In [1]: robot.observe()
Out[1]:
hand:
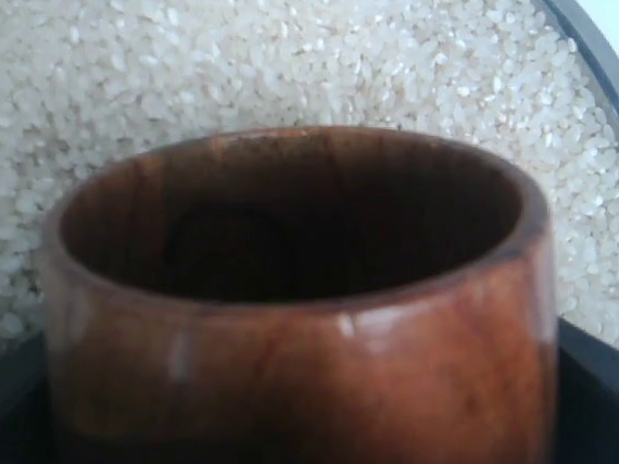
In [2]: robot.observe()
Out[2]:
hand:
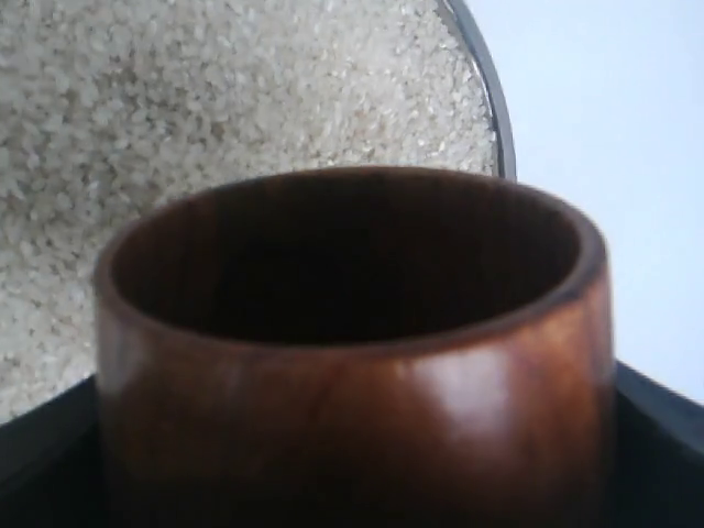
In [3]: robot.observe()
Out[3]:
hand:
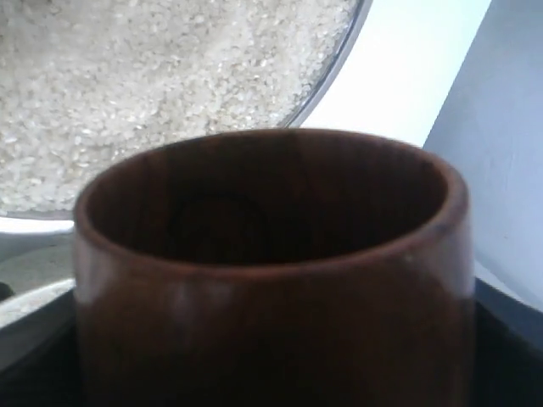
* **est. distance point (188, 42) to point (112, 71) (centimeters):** 3.2
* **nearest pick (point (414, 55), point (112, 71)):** point (112, 71)
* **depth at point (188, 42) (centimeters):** 16.4
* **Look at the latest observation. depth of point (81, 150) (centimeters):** 15.9
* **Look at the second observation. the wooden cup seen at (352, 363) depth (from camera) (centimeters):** 5.6
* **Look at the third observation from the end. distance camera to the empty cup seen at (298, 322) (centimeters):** 5.6
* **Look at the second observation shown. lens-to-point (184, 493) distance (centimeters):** 6.4
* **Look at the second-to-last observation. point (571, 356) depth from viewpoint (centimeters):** 6.6
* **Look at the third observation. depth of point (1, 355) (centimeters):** 6.9
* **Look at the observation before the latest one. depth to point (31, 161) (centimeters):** 14.1
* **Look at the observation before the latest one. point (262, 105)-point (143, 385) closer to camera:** point (143, 385)
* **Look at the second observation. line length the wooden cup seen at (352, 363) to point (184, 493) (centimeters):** 2.7
